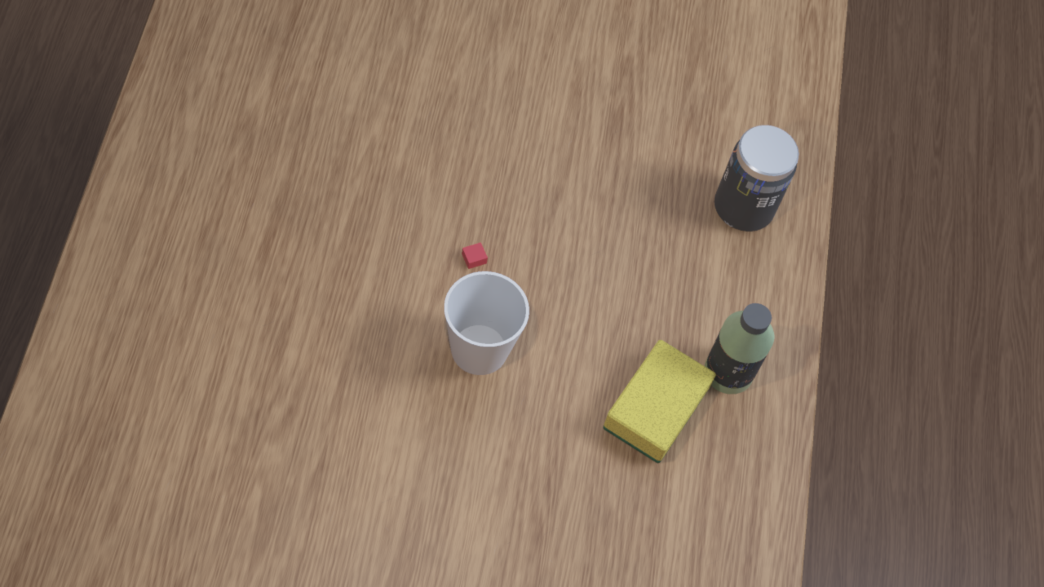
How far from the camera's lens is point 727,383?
5.419 feet

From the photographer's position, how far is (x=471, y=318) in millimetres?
1662

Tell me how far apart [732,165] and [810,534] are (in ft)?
3.562

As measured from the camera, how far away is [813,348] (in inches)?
67.33

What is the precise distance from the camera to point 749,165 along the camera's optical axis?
1673 mm

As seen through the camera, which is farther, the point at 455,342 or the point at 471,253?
the point at 471,253

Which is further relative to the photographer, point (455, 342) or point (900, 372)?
point (900, 372)

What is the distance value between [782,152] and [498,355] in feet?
1.273

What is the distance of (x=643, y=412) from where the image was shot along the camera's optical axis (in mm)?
1609

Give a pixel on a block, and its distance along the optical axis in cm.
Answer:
(475, 255), 170.6 cm

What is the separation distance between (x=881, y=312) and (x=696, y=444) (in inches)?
50.52

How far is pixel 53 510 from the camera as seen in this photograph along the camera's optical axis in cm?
153.1

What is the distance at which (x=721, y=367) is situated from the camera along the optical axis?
1.633 metres

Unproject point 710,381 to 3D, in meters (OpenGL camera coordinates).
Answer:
(0.199, -0.094, -1.635)

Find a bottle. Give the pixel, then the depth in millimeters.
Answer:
[740,349], 1590 millimeters

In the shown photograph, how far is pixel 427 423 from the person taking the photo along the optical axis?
161.9 cm

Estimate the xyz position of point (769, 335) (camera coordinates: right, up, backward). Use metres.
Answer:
(0.256, -0.043, -1.593)

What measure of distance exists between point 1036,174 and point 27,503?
2151 millimetres

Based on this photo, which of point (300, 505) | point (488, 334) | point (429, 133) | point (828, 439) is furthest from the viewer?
point (828, 439)
